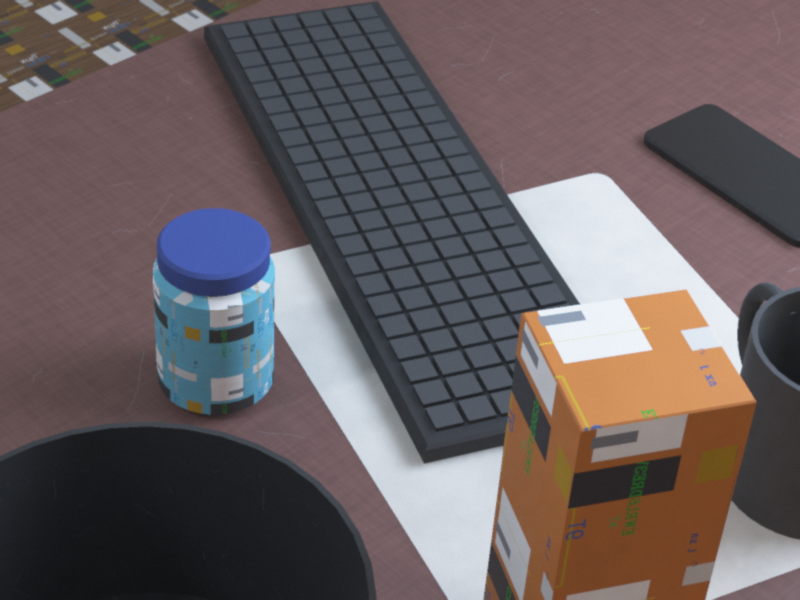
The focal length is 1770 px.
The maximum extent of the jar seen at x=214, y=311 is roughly 11 cm.
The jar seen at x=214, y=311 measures 6 cm across.
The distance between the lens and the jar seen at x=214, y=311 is 91 cm.
